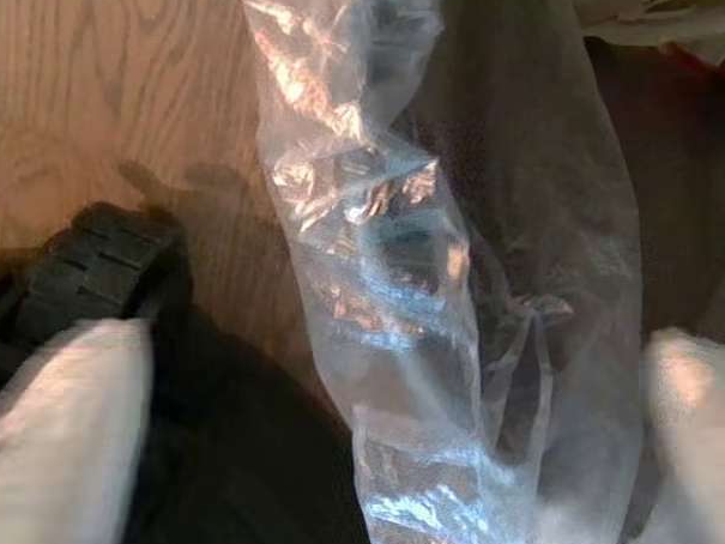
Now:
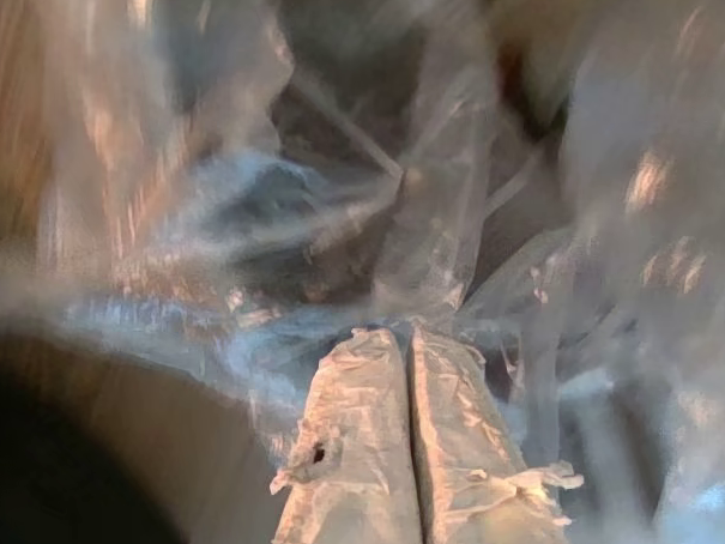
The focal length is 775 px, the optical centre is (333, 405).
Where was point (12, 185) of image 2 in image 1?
[238, 170]
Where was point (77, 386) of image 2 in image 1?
[297, 354]
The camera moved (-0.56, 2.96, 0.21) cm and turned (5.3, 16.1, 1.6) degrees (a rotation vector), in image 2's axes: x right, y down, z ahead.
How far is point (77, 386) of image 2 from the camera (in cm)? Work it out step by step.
Same point in image 1: (297, 354)
Lens distortion: small
Corrected for the turn = (297, 354) rotated by (-5.3, -16.1, -1.6) degrees = (69, 430)
Parallax in y = 430 - 386 = 44 px
Pixels from centre = 430 - 405 = 25 px
Depth = (focal length * move down - pixels from centre * move ahead) / parallax = (775 * 2.96 - 25 * 0.21) / 44 = (2294 - 5.25) / 44 = 2288.75 / 44 = 52.0 cm
